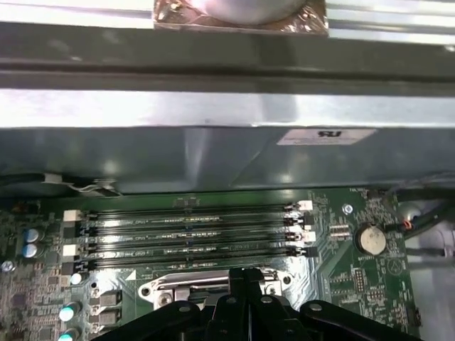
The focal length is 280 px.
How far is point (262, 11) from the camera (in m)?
0.24
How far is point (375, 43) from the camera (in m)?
0.06
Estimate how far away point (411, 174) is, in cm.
17.6
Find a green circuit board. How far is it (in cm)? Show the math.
Pixel: (368, 284)
Opposite edges: (15, 267), (407, 261)
Span in the image = sqrt((407 - 15)^2 + (267 - 261)^2) = 392 px
True span: about 26.8 cm
Distance = focal length * true span / span in the image = 280 * 26.8 / 392 = 19.1 cm
